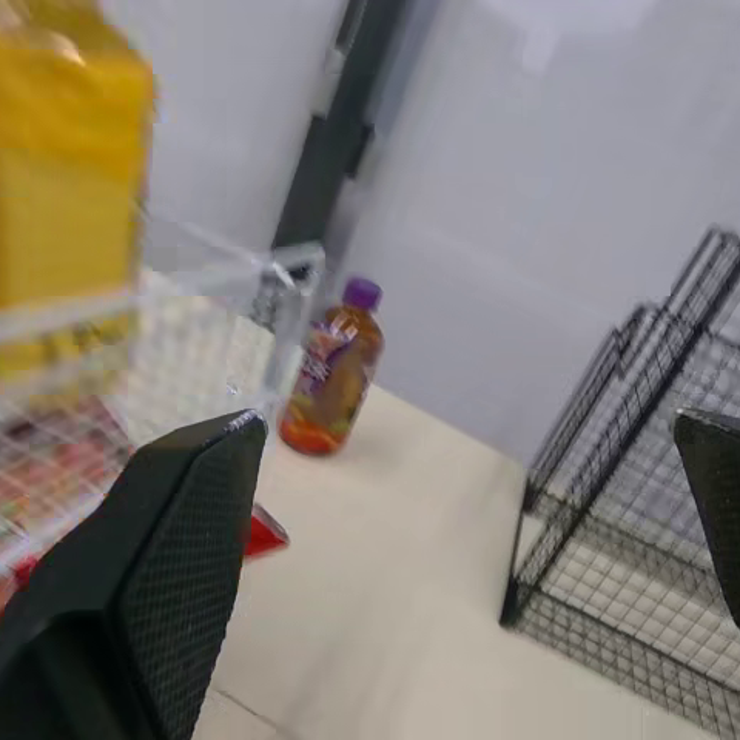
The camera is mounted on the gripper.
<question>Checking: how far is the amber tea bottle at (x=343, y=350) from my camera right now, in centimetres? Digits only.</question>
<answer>46</answer>
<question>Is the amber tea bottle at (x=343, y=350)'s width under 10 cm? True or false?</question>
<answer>True</answer>
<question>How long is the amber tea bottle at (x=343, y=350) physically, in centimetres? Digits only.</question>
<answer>15</answer>
